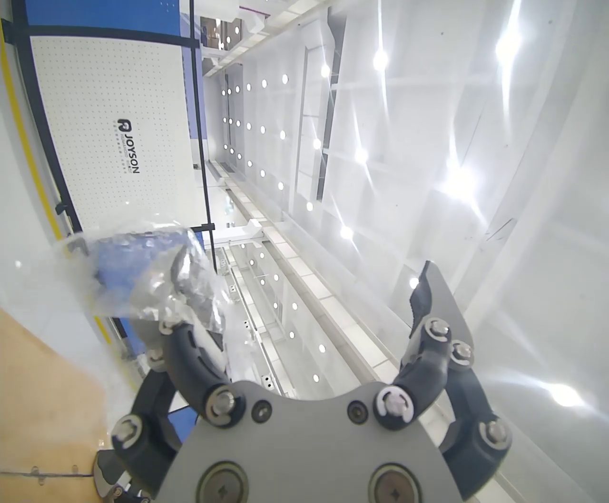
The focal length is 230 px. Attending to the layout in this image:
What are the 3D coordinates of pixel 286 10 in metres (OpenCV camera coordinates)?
(-0.597, -5.673, 4.996)

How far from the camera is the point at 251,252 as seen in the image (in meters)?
9.419

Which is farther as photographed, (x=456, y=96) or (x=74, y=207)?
(x=456, y=96)

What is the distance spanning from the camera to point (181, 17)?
1465 millimetres

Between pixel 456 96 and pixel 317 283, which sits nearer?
pixel 456 96

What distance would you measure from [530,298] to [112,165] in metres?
4.957

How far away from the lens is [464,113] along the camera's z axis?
3158mm

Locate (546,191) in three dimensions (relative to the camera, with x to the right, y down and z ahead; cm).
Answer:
(282.1, -71.6, 251.9)

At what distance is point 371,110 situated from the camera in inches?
178.00

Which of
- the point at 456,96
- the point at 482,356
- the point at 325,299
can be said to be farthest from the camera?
the point at 325,299

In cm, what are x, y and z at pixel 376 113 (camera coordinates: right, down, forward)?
(129.3, -275.1, 444.6)

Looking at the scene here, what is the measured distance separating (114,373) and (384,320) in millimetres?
5104

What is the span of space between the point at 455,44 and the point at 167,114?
3904 millimetres

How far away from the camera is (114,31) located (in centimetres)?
133.0

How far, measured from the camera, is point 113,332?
94.82 inches

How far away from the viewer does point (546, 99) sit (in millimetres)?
2337

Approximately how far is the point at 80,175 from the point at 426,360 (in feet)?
8.161

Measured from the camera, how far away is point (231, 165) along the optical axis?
35.620 ft

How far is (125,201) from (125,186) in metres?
0.129

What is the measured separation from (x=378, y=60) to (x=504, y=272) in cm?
430.4

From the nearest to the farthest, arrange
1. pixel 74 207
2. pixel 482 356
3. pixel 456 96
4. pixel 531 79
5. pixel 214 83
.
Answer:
1. pixel 74 207
2. pixel 531 79
3. pixel 456 96
4. pixel 482 356
5. pixel 214 83

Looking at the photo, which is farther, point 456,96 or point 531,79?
point 456,96

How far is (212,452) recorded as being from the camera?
5.0 centimetres
